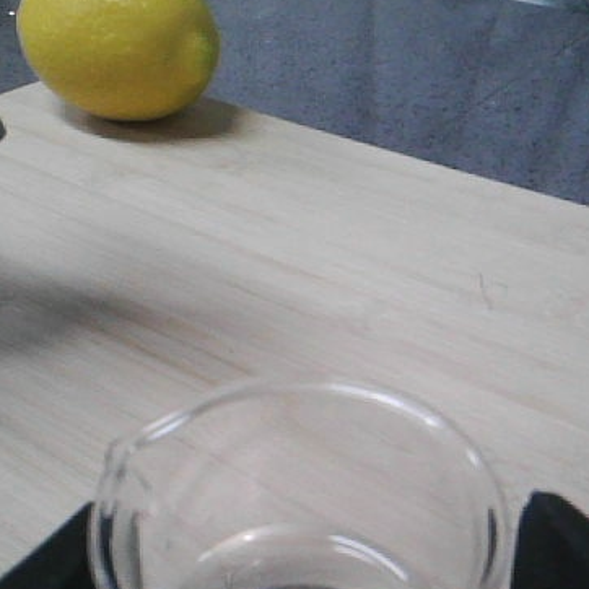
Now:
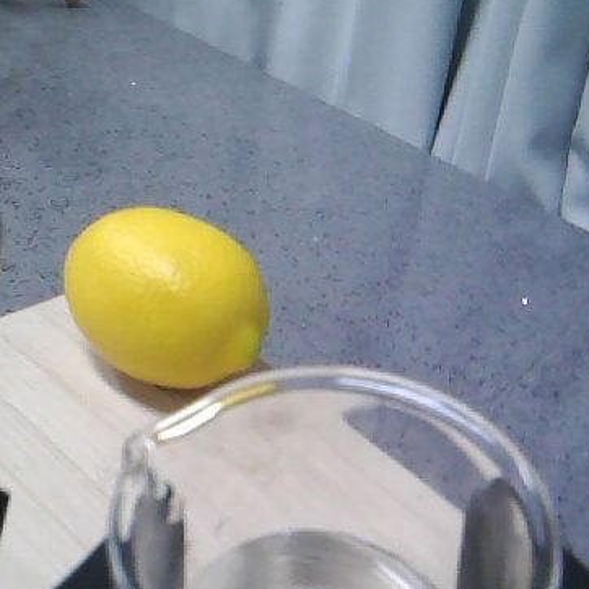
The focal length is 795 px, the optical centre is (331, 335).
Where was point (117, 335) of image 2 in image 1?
[76, 60]
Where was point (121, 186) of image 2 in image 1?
hidden
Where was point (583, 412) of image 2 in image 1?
[546, 116]
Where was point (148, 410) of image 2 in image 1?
[120, 142]
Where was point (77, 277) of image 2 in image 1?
[28, 21]
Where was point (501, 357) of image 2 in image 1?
[462, 92]
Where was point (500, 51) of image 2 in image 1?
out of view
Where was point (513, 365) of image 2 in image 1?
[474, 96]
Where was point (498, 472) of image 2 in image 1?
moved
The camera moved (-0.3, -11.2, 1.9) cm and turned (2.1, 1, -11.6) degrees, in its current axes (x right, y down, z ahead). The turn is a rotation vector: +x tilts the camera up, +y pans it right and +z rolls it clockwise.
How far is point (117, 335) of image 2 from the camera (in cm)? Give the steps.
In image 1: (76, 60)
Lens distortion: small
With the camera's turn undone = (76, 60) rotated by (-2.1, -1, 11.6) degrees = (121, 44)
Parallax in y = 44 - 335 = -291 px
Pixels from centre = 44 - 335 = -291 px
Depth = (focal length * move down - pixels from centre * move ahead) / parallax = (795 * (-11.2) - (-291) * 1.9) / (-291) = (-8904 - (-552.9)) / (-291) = -8351.1 / (-291) = 28.7 cm
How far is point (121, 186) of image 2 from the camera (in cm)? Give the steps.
In image 1: hidden, so can't triangulate
Estimated depth: about 49.6 cm
